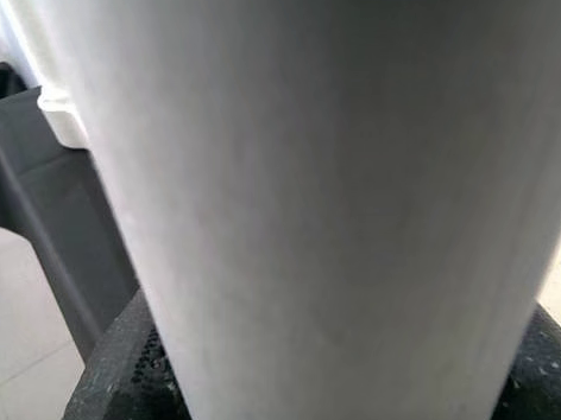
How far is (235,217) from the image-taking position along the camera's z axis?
49 mm

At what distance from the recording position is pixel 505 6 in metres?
0.039

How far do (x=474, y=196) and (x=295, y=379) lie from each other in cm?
3.0

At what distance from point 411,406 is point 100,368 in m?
0.041

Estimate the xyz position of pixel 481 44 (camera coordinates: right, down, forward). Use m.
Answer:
(0.017, -0.014, 0.041)

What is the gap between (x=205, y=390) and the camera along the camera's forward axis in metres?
0.062

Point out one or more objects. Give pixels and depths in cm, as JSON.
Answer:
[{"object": "white leg", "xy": [335, 176], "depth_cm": 4.6}]

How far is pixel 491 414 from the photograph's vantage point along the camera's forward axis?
0.066 metres

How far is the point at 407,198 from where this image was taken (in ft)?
0.156

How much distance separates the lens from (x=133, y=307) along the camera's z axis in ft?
0.241

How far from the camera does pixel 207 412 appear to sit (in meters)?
0.062

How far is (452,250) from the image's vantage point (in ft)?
0.168

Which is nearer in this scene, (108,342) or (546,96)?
(546,96)

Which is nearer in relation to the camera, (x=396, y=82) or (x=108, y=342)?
(x=396, y=82)

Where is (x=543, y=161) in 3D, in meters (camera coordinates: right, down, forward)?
(0.026, -0.005, 0.048)

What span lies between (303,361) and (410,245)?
0.063 feet
